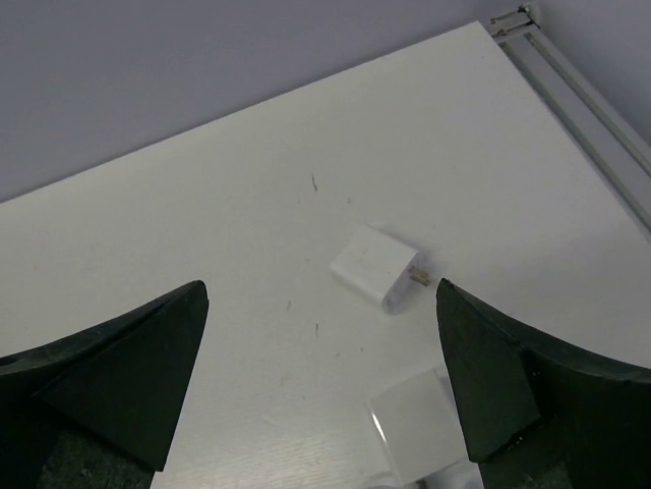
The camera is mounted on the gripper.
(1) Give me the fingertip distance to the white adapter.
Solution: approx. 6.9 in
